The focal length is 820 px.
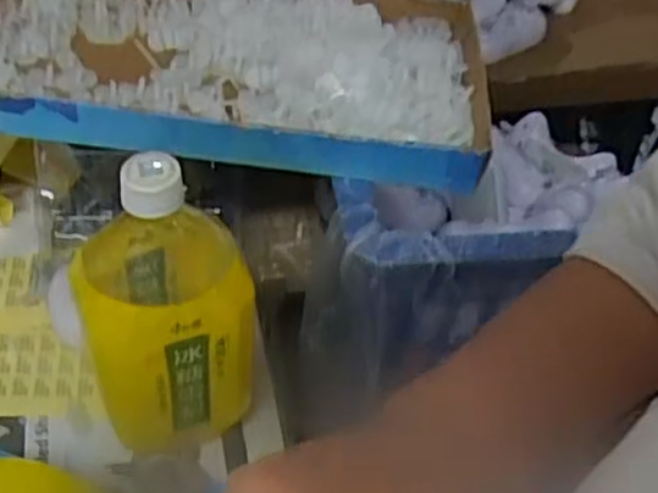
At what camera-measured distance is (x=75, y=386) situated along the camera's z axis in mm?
545

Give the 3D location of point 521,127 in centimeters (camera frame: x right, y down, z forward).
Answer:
(19.4, -11.7, 94.9)

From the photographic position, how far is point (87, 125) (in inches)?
21.05

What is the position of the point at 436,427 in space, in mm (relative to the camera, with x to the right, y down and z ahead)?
(35, 61, 277)

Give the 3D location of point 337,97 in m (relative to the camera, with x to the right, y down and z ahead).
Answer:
(0.001, -0.096, 0.579)

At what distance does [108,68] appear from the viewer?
0.616 metres

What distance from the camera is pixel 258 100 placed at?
59.1 centimetres

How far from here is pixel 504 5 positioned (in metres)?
1.132

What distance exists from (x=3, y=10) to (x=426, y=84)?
12.77 inches

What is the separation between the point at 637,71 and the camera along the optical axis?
3.326ft

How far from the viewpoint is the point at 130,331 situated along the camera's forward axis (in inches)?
16.46

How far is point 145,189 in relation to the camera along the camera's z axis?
1.290 ft

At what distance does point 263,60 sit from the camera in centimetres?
62.9
